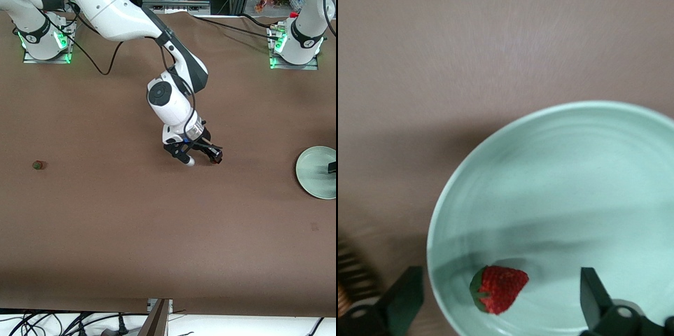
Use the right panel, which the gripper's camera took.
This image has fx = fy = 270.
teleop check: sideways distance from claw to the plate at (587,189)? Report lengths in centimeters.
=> 5.7 centimeters to the right.
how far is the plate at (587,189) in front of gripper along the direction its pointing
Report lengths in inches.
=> 1.0 inches.
